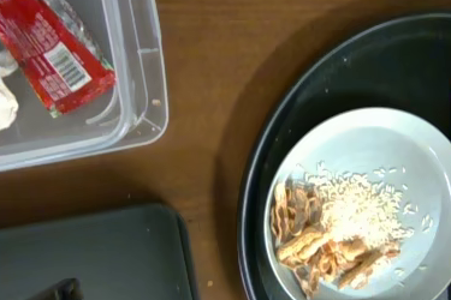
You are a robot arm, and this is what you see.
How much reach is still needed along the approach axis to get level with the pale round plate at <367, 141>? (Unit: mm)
238mm
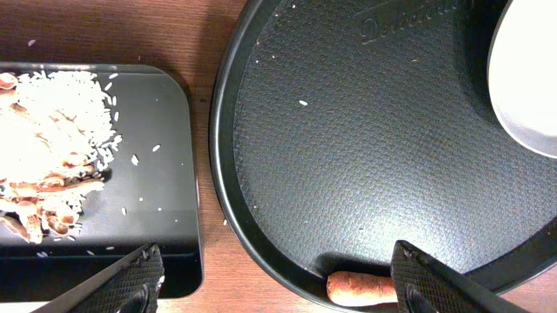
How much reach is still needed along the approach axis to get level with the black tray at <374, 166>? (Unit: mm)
147mm
